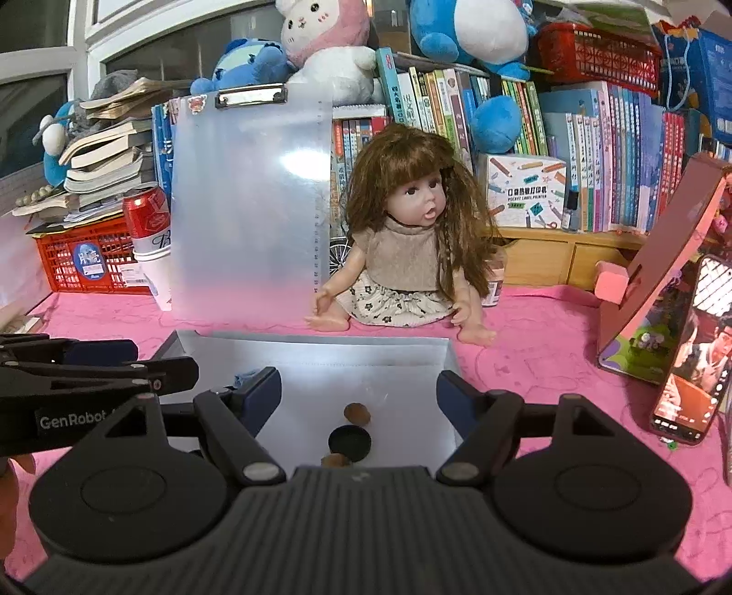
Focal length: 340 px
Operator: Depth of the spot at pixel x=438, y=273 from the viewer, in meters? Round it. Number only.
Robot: 0.37
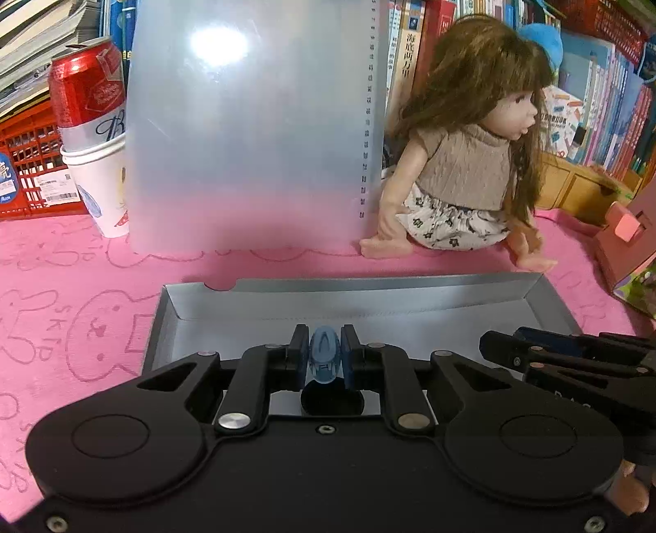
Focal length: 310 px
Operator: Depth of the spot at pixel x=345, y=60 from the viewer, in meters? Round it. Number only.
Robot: 0.22
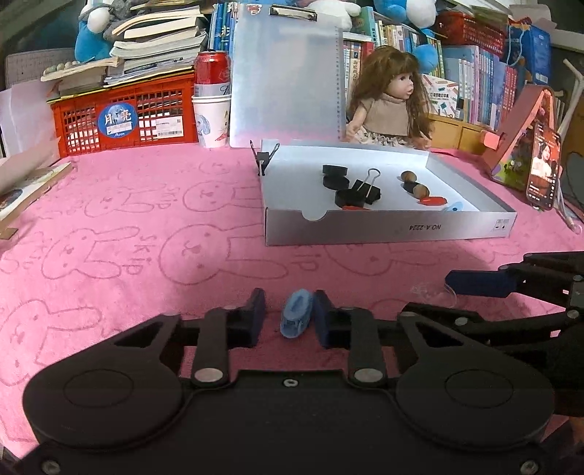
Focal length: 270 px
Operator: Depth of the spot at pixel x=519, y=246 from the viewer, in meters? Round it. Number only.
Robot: 0.25
